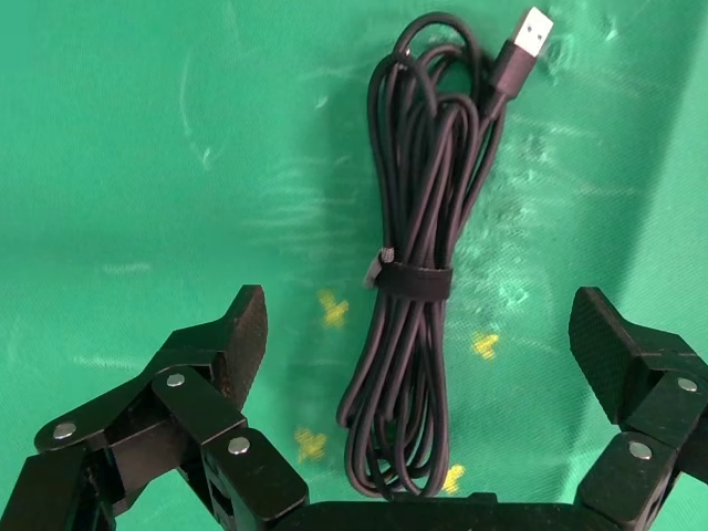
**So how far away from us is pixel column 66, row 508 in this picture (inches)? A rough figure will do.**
3 in.

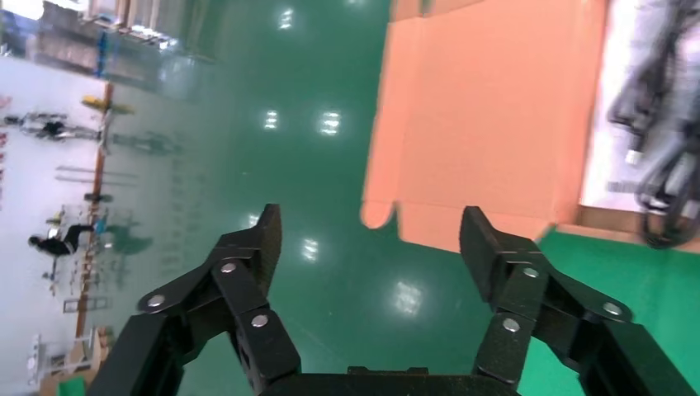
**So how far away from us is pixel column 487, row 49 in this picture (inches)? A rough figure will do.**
16 in.

